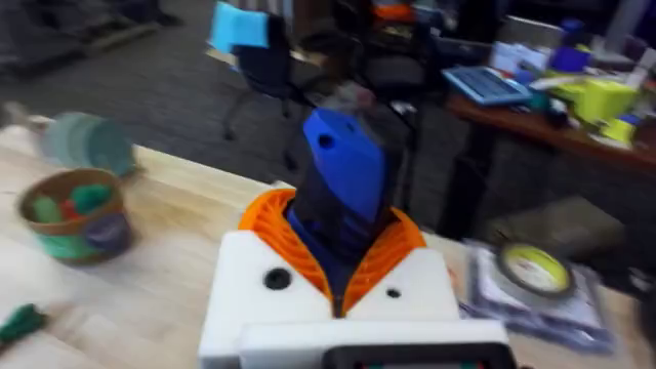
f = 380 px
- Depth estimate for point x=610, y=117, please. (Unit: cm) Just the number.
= 124.4
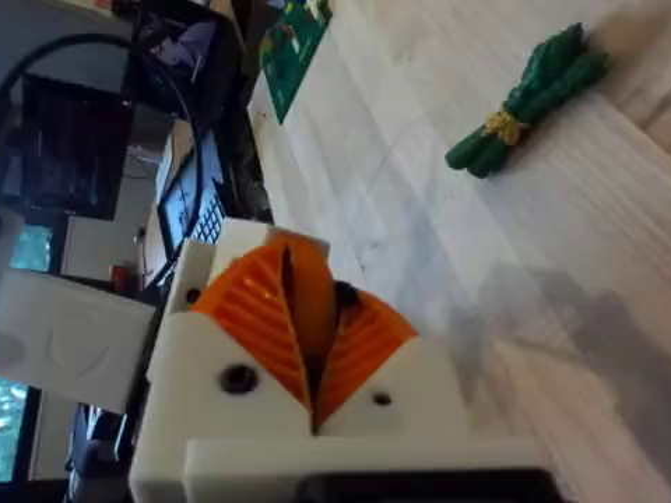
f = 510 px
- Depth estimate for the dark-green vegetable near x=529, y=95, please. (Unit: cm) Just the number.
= 29.2
